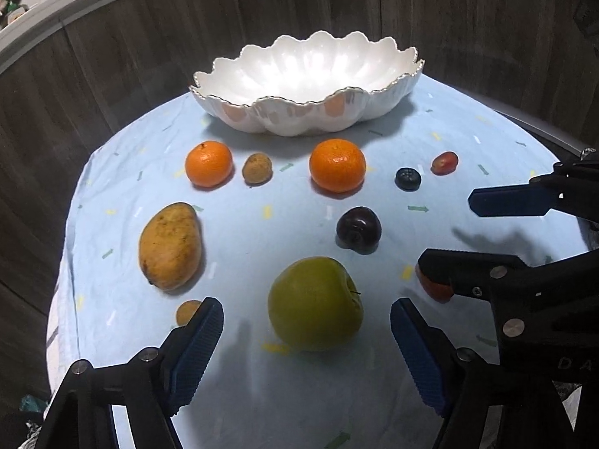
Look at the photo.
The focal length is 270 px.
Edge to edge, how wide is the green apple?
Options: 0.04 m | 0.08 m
0.04 m
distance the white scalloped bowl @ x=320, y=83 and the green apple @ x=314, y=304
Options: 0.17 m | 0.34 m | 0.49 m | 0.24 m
0.34 m
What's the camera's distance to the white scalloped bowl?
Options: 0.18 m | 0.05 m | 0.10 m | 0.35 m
0.35 m
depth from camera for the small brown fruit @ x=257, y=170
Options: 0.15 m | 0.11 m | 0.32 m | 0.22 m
0.22 m
